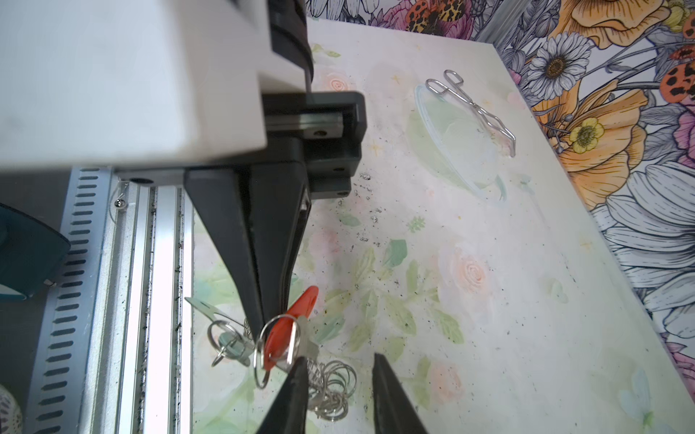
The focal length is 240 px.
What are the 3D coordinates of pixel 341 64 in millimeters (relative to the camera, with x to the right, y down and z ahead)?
(1, -300, 473)

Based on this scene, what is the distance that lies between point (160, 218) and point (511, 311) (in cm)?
49.7

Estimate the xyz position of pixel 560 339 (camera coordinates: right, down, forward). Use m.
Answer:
(0.334, 0.154, 0.367)

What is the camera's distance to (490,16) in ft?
2.084

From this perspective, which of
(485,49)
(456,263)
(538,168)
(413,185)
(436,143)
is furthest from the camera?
(485,49)

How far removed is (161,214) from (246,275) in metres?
0.267

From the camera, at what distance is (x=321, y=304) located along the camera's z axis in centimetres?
30.2

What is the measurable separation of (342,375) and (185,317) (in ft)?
0.606

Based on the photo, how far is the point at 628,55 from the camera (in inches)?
17.65

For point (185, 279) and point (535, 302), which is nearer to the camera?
point (185, 279)

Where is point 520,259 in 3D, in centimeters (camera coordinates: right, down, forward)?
(29.9, 4.7, 40.3)

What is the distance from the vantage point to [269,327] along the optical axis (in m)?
0.112

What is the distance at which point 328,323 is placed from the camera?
0.972ft

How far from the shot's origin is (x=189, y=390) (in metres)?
0.244

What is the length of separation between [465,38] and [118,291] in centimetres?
90.8

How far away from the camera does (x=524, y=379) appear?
33.0cm

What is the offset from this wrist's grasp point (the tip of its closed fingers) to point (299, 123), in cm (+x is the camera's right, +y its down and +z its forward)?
(-1.6, -9.2, 0.9)

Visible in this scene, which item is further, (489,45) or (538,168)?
(489,45)

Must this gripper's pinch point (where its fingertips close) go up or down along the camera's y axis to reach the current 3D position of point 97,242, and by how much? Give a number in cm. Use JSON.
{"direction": "up", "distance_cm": 3.8}

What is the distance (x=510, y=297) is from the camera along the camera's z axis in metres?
0.371

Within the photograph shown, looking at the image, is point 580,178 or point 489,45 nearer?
point 580,178

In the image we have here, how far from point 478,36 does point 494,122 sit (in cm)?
33.1

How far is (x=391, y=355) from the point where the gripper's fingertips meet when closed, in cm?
23.5

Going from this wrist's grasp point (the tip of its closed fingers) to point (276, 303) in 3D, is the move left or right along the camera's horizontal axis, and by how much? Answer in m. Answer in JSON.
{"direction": "left", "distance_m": 0.028}

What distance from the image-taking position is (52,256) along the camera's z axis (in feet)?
0.752

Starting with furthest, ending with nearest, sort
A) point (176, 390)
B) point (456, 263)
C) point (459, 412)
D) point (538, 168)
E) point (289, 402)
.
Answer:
point (538, 168)
point (456, 263)
point (459, 412)
point (176, 390)
point (289, 402)

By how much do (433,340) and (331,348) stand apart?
137 millimetres
